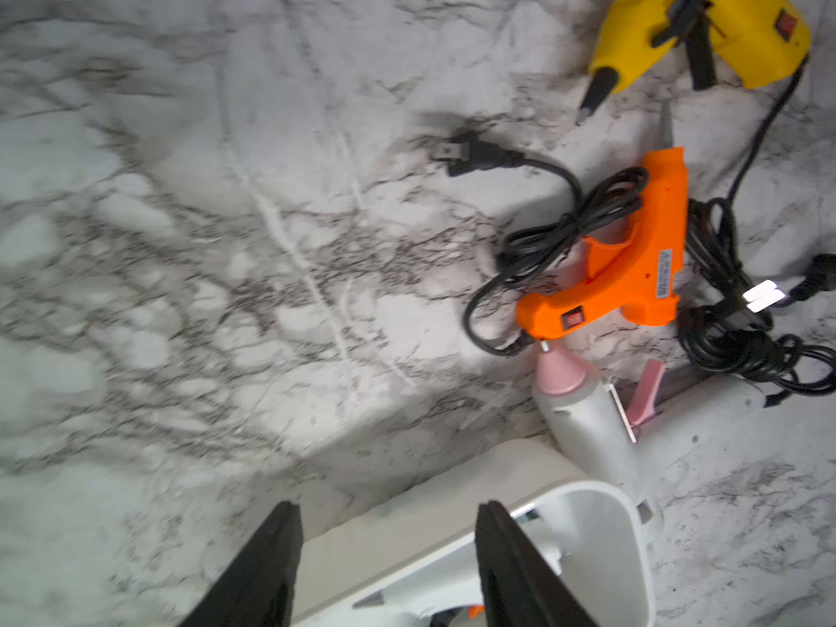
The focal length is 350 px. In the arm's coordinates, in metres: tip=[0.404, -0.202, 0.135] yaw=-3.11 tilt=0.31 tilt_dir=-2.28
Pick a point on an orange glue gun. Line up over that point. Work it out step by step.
Orange glue gun: at (631, 268)
Spot straight below the gripper: (341, 358)
Gap right in the image ≈ 0.171 m
Gap up in the image ≈ 0.049 m
Image right, in the arm's axes = (cos(yaw), sin(yaw)) = (cos(-3.11), sin(-3.11)) = (-1.000, -0.032)
Image up, in the arm's axes = (-sin(yaw), cos(yaw)) = (0.032, -1.000)
Move = gap right * image right + gap up * image up = 0.171 * (-1.000, -0.032) + 0.049 * (0.032, -1.000) = (-0.169, -0.054) m
Target = tip + move = (0.404, -0.202) + (-0.169, -0.054) = (0.235, -0.256) m
Distance to move = sqrt((-0.169)^2 + (-0.054)^2) = 0.177 m
Lined up to begin with (within 0.02 m)? 0.177 >= 0.02, so no
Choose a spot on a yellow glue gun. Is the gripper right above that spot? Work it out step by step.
Yellow glue gun: at (756, 33)
Spot straight below the gripper: (341, 358)
Gap right in the image ≈ 0.231 m
Gap up in the image ≈ 0.168 m
Image right, in the arm's axes = (cos(yaw), sin(yaw)) = (cos(-3.11), sin(-3.11)) = (-1.000, -0.032)
Image up, in the arm's axes = (-sin(yaw), cos(yaw)) = (0.032, -1.000)
Move = gap right * image right + gap up * image up = 0.231 * (-1.000, -0.032) + 0.168 * (0.032, -1.000) = (-0.226, -0.175) m
Target = tip + move = (0.404, -0.202) + (-0.226, -0.175) = (0.178, -0.377) m
Distance to move = sqrt((-0.226)^2 + (-0.175)^2) = 0.286 m
Lined up (within 0.02 m)? 0.286 >= 0.02, so no
